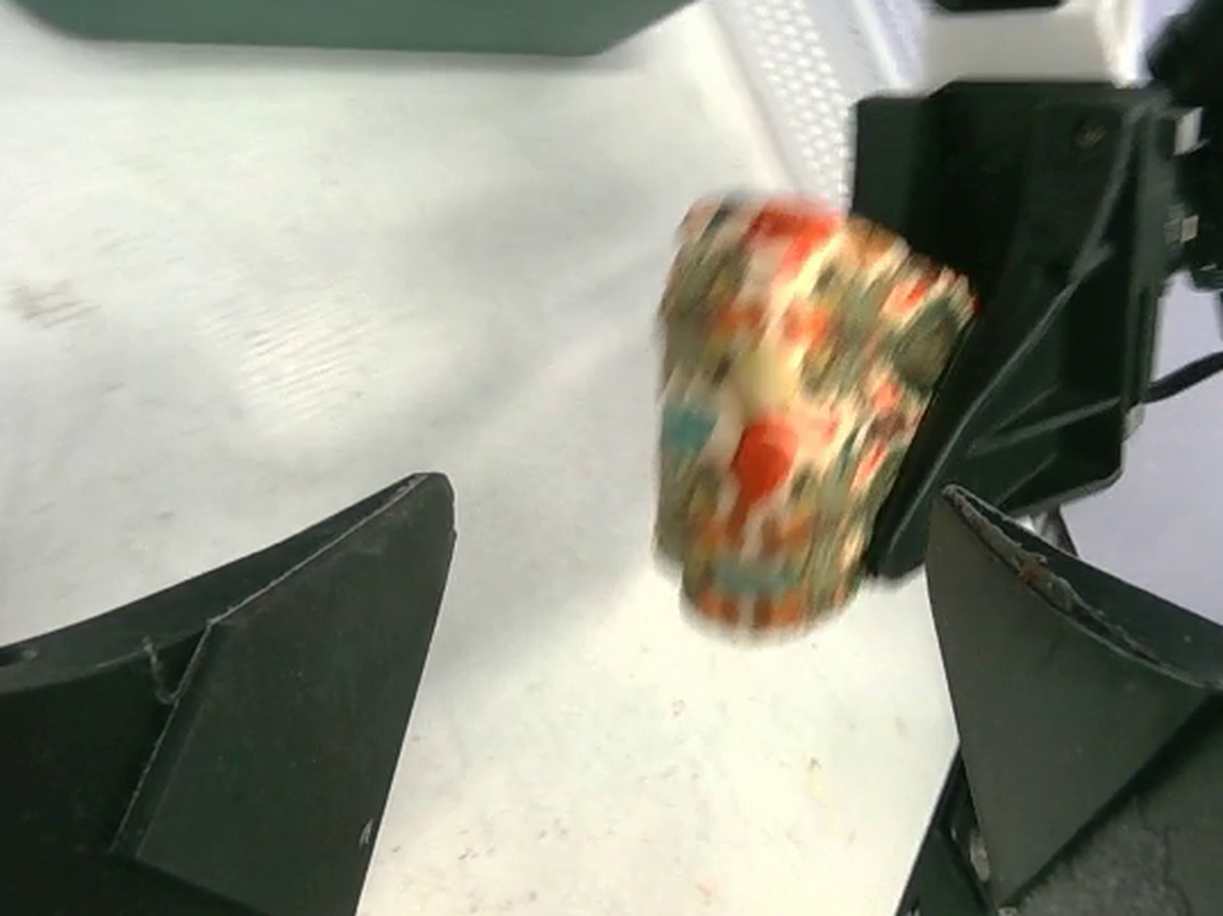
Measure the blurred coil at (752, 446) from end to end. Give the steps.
True span ≈ 7.6 cm
Edge pixels: (687, 600), (849, 217)
Span in pixels = √((849 - 687)² + (600 - 217)²) = 416 px
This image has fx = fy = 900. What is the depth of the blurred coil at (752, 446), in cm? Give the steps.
Distance = focal length × true span / span in pixels = 900 × 7.6 / 416 = 16.4 cm
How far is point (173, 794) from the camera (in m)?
0.07
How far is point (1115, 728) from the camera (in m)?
0.08
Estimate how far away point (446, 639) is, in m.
0.32
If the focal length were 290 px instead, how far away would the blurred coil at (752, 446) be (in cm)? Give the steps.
Distance = focal length × true span / span in pixels = 290 × 7.6 / 416 = 5.3 cm
